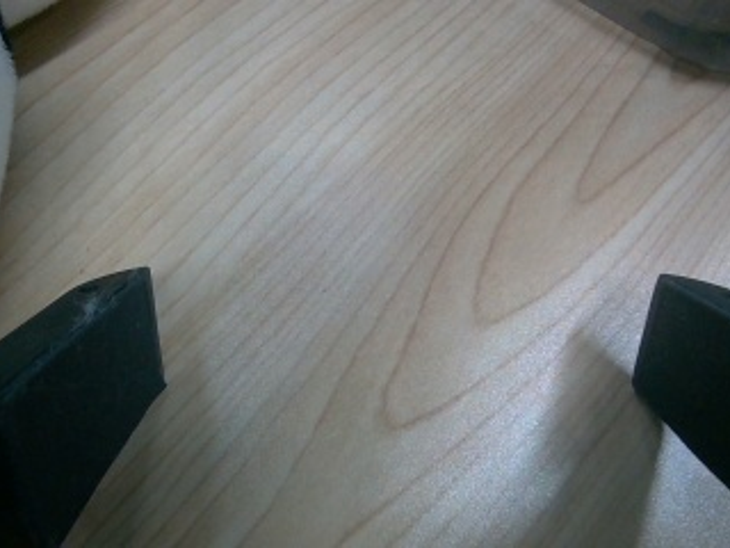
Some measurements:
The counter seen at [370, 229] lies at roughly 11.0 centimeters from the camera.
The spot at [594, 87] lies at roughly 12.9 centimeters from the camera.
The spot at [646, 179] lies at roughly 11.8 centimeters from the camera.
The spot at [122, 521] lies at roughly 8.4 centimeters from the camera.
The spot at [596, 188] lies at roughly 11.6 centimeters from the camera.
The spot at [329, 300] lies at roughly 10.2 centimeters from the camera.
